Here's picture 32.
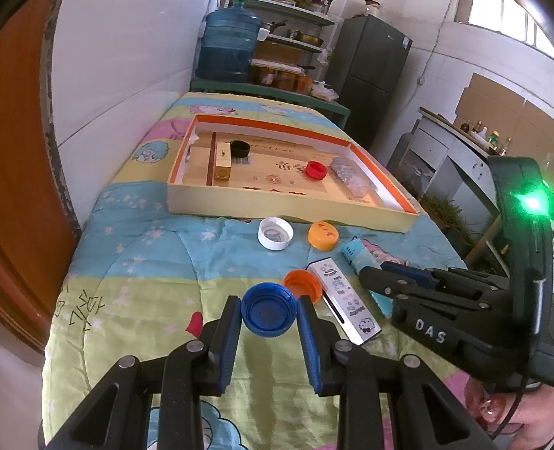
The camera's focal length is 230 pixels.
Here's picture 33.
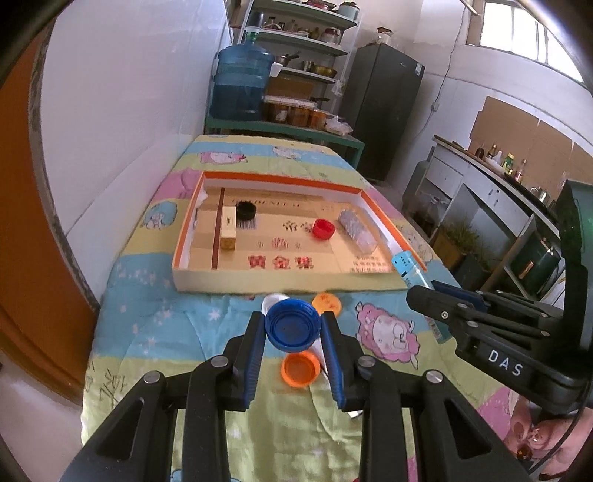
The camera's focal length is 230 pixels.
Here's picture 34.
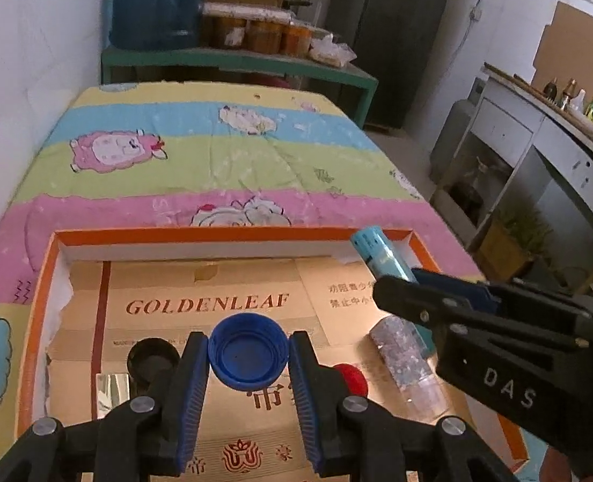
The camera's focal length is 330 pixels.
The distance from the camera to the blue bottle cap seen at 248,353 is 117 mm.
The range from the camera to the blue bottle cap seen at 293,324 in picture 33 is 118 mm.
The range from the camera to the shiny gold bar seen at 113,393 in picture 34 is 132 mm.
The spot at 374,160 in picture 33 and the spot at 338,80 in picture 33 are 915 mm apart.
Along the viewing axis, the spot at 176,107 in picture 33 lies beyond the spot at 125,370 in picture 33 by 242 mm.
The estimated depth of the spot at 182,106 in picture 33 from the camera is 410 mm.
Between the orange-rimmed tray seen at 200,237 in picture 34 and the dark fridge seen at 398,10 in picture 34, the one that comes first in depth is the orange-rimmed tray.
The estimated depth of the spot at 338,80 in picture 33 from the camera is 1586 mm.
